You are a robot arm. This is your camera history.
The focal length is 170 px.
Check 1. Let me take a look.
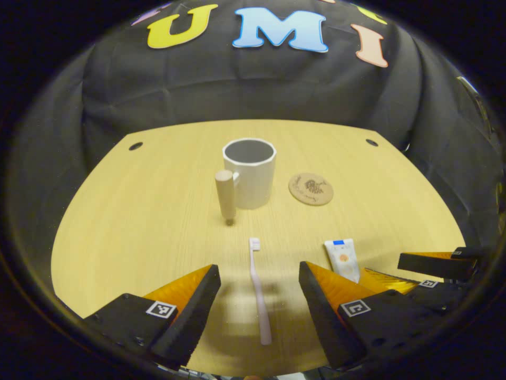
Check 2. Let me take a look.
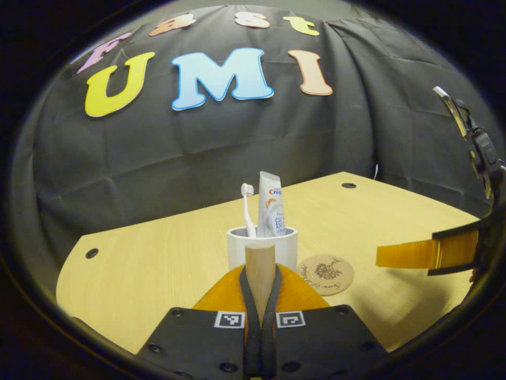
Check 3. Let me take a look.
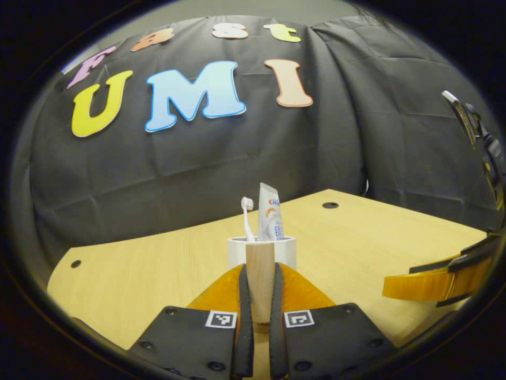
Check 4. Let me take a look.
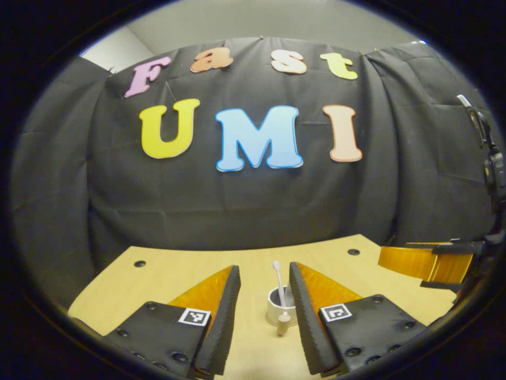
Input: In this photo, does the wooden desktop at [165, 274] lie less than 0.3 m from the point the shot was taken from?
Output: no
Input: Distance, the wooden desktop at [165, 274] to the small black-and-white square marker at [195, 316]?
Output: ~0.649 m
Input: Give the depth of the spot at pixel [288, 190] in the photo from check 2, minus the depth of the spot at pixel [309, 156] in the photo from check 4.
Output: -0.160 m
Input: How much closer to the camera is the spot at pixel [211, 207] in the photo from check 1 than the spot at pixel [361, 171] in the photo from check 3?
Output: 0.552 m
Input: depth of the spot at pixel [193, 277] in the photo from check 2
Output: ~0.269 m
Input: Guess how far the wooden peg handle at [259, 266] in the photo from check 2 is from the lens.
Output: ~0.095 m
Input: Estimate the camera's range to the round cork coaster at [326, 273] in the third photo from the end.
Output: ~0.237 m
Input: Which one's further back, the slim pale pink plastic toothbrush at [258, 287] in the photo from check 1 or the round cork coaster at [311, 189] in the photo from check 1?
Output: the round cork coaster
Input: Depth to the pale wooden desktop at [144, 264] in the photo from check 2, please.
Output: ~0.300 m
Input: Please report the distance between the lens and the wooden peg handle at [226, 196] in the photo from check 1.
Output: ~0.223 m
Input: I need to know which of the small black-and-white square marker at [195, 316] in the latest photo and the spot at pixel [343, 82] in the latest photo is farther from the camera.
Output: the spot at pixel [343, 82] in the latest photo
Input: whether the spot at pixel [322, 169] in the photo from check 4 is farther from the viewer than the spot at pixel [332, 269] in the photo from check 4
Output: yes
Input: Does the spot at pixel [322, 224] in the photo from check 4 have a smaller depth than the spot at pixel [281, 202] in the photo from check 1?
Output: no
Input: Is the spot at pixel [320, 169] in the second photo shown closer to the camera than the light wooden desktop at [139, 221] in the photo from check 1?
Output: no
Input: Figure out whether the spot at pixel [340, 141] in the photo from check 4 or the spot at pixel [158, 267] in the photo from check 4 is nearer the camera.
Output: the spot at pixel [158, 267] in the photo from check 4
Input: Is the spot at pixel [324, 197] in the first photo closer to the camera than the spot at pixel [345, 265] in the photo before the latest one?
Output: no
